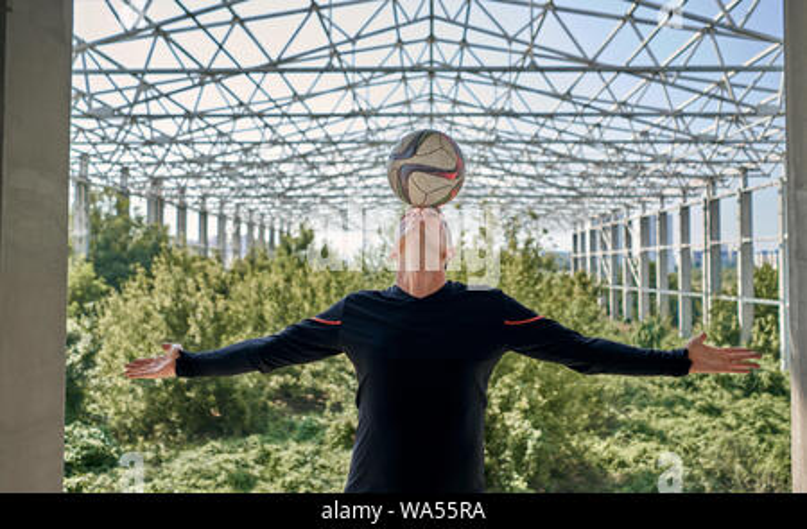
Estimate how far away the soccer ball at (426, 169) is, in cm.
174.0
